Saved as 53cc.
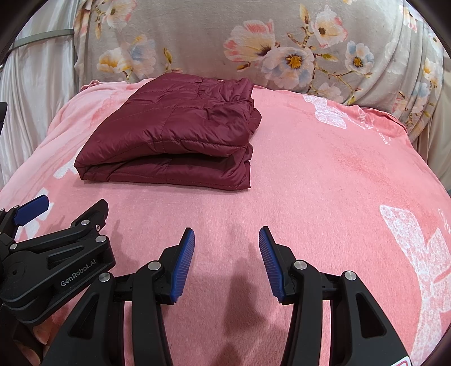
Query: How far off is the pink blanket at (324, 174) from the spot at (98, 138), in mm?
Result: 322 mm.
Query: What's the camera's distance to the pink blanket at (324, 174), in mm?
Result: 232 mm.
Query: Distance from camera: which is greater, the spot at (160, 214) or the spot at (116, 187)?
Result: The spot at (116, 187).
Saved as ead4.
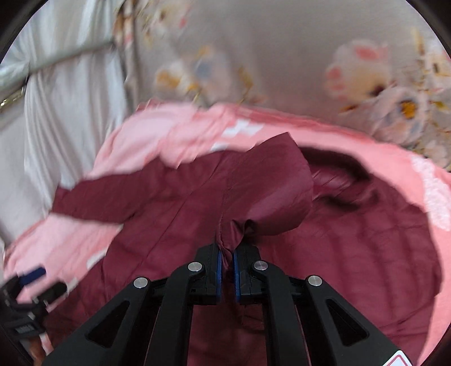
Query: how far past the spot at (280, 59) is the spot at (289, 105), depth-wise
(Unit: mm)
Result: 112 mm.
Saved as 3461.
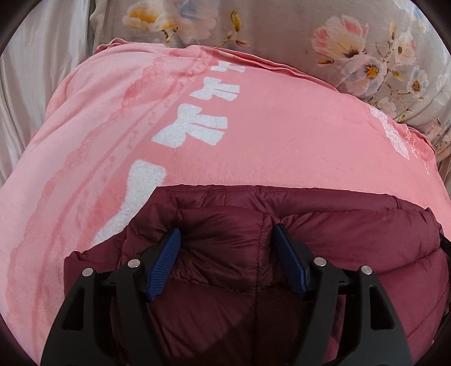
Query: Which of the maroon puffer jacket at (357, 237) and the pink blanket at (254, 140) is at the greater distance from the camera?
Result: The pink blanket.
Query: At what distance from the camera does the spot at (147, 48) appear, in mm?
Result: 328 mm.
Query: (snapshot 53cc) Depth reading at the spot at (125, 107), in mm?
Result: 233 mm.
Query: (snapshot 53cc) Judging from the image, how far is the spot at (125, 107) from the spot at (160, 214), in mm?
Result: 202 mm.
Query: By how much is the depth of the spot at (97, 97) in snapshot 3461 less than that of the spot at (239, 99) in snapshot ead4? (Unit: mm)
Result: 263 mm.
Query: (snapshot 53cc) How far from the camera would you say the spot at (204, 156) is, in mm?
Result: 195 mm.
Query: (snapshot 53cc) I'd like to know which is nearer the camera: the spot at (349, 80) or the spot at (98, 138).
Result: The spot at (98, 138).
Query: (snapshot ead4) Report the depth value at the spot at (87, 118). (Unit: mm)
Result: 420 mm.
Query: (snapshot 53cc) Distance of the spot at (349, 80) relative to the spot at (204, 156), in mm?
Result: 743 mm.
